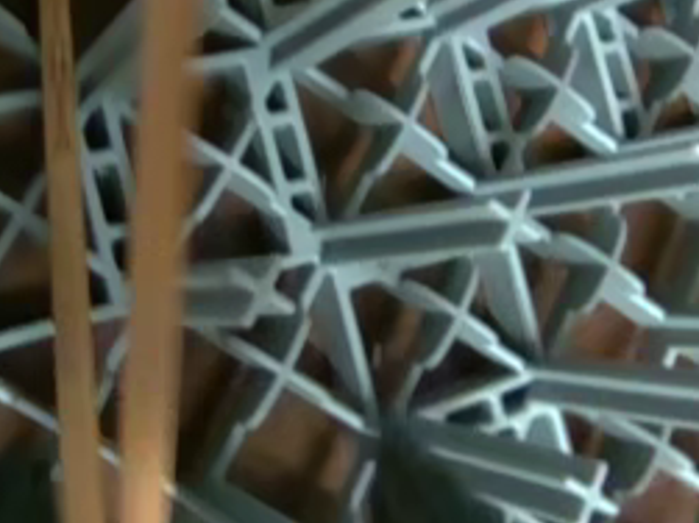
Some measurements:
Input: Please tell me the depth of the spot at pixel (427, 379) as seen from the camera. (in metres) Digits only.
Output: 0.26
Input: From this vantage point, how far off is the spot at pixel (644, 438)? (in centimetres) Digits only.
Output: 28
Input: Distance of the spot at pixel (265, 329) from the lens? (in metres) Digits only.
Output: 0.24
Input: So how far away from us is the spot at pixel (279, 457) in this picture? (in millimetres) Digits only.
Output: 250
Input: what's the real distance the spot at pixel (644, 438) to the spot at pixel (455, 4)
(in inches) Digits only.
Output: 5
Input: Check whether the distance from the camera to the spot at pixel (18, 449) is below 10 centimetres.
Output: No.
